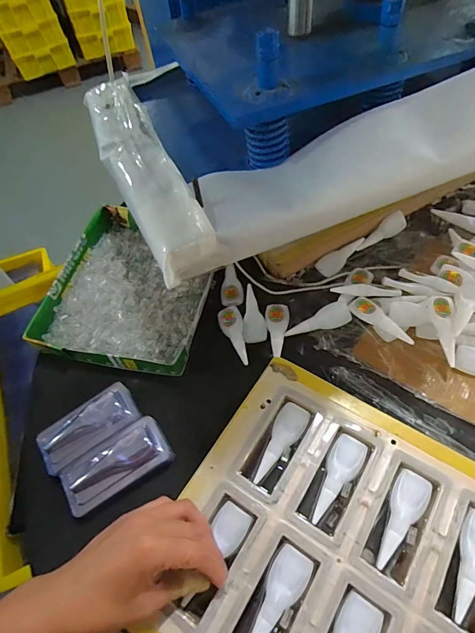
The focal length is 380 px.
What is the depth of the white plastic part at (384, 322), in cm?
46.8
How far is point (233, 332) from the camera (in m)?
0.48
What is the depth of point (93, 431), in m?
0.41
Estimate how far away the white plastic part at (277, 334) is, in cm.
48.5
